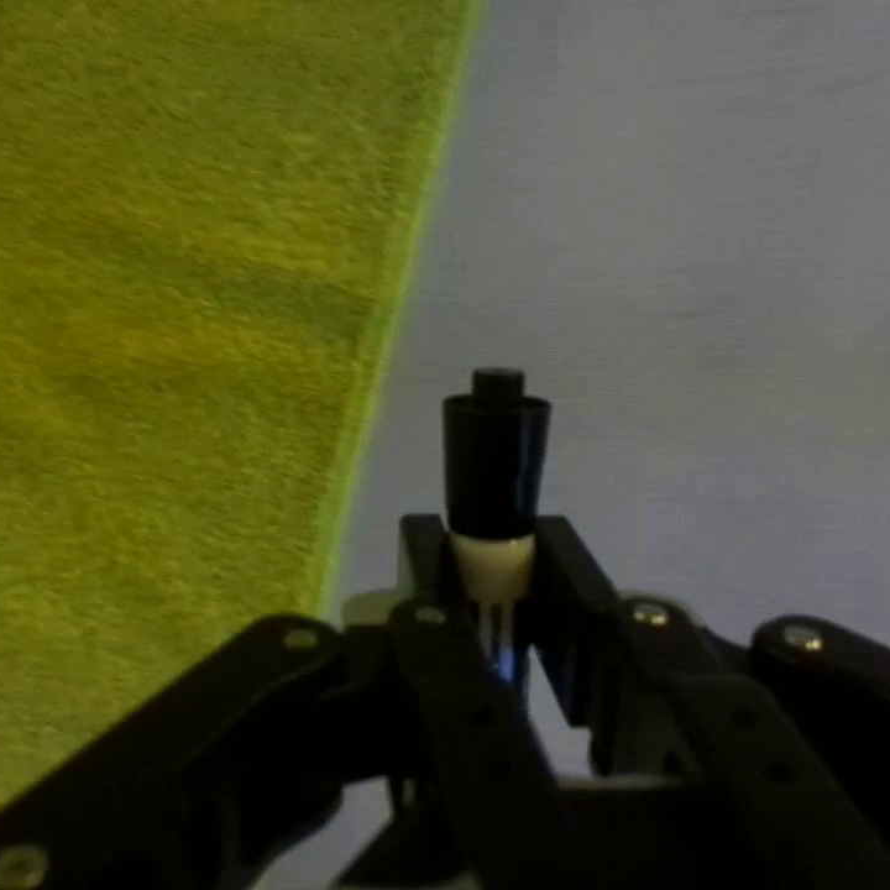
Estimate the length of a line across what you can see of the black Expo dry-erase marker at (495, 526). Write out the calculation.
True size ≈ 1.5 cm
Opposite edges: (448, 522), (533, 530)
Size in pixels = sqrt((533 - 448)^2 + (530 - 522)^2) = 85 px
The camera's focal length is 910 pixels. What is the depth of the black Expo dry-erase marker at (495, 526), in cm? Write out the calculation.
Distance = focal length * true size / size in pixels = 910 * 1.5 / 85 = 16.1 cm
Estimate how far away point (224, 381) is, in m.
0.24
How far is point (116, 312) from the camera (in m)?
0.24
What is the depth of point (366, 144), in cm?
22.4
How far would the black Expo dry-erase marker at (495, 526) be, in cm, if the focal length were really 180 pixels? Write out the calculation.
Distance = focal length * true size / size in pixels = 180 * 1.5 / 85 = 3.2 cm
